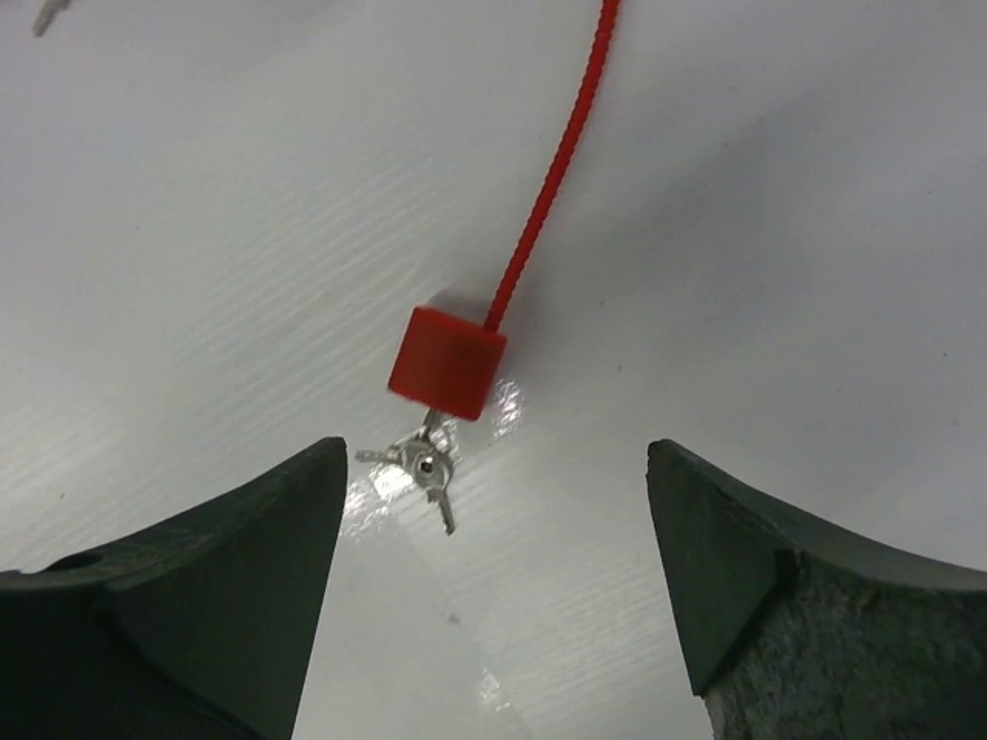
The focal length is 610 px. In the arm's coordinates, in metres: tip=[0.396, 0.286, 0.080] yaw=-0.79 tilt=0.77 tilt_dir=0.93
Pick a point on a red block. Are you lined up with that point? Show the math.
Red block: at (448, 361)
Where the gripper would land if lowered vertically: (527, 407)
Offset right in the image ≈ -0.025 m
Offset up in the image ≈ 0.018 m
Image right, in the arm's axes = (cos(yaw), sin(yaw)) = (cos(-0.79), sin(-0.79)) = (0.704, -0.710)
Image up, in the arm's axes = (-sin(yaw), cos(yaw)) = (0.710, 0.704)
Move = offset right × image right + offset up × image up = -0.025 × (0.704, -0.710) + 0.018 × (0.710, 0.704) = (-0.005, 0.030) m
Goal = tip + move = (0.396, 0.286) + (-0.005, 0.030) = (0.391, 0.316) m
Distance to move = √((-0.005)² + 0.030²) = 0.030 m
Lined up (within 0.02 m)? 0.030 ≥ 0.02, so no
